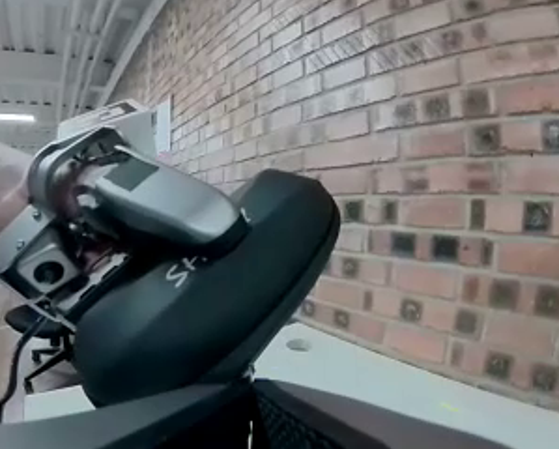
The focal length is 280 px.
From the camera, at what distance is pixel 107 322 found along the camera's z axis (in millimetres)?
102

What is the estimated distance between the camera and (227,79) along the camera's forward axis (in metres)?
0.943

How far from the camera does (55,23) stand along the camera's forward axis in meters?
2.106

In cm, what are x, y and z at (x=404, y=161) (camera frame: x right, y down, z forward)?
(23.4, -11.8, 50.8)

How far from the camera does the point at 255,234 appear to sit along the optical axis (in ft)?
0.377

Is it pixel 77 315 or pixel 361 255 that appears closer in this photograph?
pixel 77 315

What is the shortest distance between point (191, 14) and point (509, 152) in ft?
4.769

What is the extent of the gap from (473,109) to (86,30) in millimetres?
2836

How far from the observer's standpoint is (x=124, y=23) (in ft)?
7.483

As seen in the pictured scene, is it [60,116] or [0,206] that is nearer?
[0,206]

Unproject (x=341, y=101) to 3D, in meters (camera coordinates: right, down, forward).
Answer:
(0.139, -0.273, 0.606)

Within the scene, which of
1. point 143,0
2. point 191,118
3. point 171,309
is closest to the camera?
point 171,309

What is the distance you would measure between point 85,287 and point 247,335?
0.422ft

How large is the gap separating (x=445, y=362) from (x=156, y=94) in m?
1.794

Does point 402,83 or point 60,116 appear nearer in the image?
point 402,83

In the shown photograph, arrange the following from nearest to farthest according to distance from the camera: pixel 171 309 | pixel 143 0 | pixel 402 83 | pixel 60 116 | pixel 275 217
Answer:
pixel 171 309 → pixel 275 217 → pixel 402 83 → pixel 143 0 → pixel 60 116

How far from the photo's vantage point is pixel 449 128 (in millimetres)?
443

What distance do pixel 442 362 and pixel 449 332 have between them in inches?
2.31

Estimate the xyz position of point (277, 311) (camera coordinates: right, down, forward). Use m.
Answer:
(0.000, 0.034, 0.108)

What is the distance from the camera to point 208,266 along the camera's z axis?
0.346ft

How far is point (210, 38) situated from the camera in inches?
40.79

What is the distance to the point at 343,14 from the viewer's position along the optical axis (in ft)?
1.918

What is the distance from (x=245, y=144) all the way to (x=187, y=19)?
92.3cm
